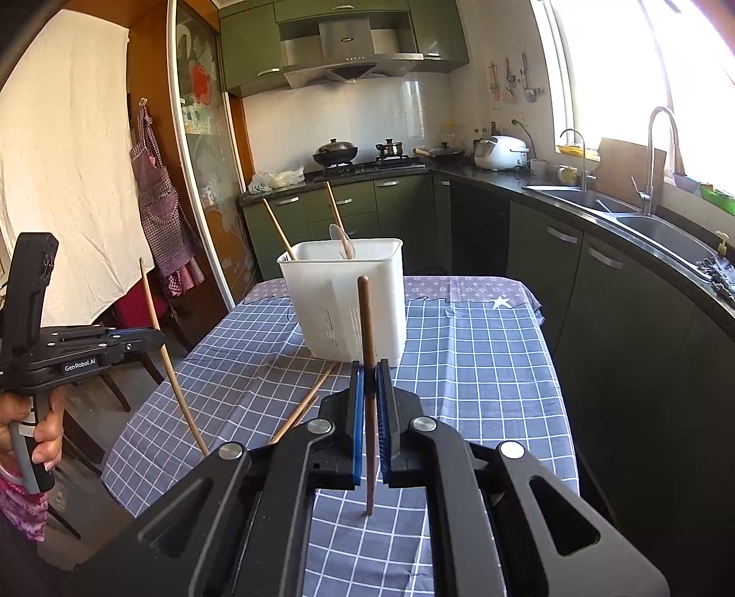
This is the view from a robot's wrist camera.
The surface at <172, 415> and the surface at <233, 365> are 131 millimetres apart.
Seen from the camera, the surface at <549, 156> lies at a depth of 1188 millimetres.
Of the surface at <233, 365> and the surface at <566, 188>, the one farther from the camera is the surface at <566, 188>.
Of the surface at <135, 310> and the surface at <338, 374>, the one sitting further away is the surface at <135, 310>.
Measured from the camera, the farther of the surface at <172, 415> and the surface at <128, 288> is the surface at <128, 288>.
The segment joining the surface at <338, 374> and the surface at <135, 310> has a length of 1248 millimetres.
